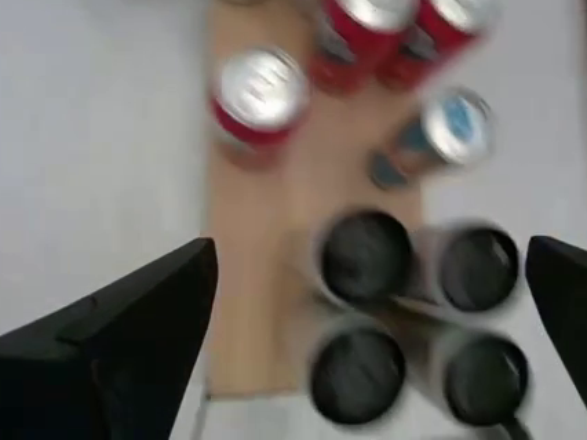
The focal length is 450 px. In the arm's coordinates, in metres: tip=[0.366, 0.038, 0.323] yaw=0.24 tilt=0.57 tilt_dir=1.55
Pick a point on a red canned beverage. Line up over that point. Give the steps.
Red canned beverage: at (369, 3)
Going straight down, the gripper lands at: (287, 276)
Gap right in the picture ≈ 0.042 m
Gap up in the picture ≈ 0.180 m
Picture right, in the arm's axes = (cos(yaw), sin(yaw)) = (cos(0.24), sin(0.24)) = (0.971, 0.238)
Picture up, in the arm's axes = (-sin(yaw), cos(yaw)) = (-0.238, 0.971)
Move = gap right × picture right + gap up × picture up = 0.042 × (0.971, 0.238) + 0.180 × (-0.238, 0.971) = (-0.002, 0.185) m
New position = tip + move = (0.366, 0.038) + (-0.002, 0.185) = (0.364, 0.223) m
Length of the move = √((-0.002)² + 0.185²) = 0.185 m
Lined up before moving (within 0.02 m)? 0.185 ≥ 0.02, so no
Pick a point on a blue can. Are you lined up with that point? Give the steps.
Blue can: at (444, 138)
Going straight down, the gripper lands at: (287, 276)
Gap right in the picture ≈ 0.089 m
Gap up in the picture ≈ 0.086 m
Picture right, in the arm's axes = (cos(yaw), sin(yaw)) = (cos(0.24), sin(0.24)) = (0.971, 0.238)
Picture up, in the arm's axes = (-sin(yaw), cos(yaw)) = (-0.238, 0.971)
Move = gap right × picture right + gap up × picture up = 0.089 × (0.971, 0.238) + 0.086 × (-0.238, 0.971) = (0.066, 0.105) m
New position = tip + move = (0.366, 0.038) + (0.066, 0.105) = (0.432, 0.143) m
Length of the move = √(0.066² + 0.105²) = 0.124 m
Lined up (within 0.02 m)? 0.124 ≥ 0.02, so no
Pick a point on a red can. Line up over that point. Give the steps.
Red can: at (259, 90)
Going straight down, the gripper lands at: (287, 276)
Gap right in the picture ≈ -0.029 m
Gap up in the picture ≈ 0.110 m
Picture right, in the arm's axes = (cos(yaw), sin(yaw)) = (cos(0.24), sin(0.24)) = (0.971, 0.238)
Picture up, in the arm's axes = (-sin(yaw), cos(yaw)) = (-0.238, 0.971)
Move = gap right × picture right + gap up × picture up = -0.029 × (0.971, 0.238) + 0.110 × (-0.238, 0.971) = (-0.054, 0.100) m
New position = tip + move = (0.366, 0.038) + (-0.054, 0.100) = (0.312, 0.138) m
Length of the move = √((-0.054)² + 0.100²) = 0.114 m
Lined up before moving (within 0.02 m)? 0.114 ≥ 0.02, so no
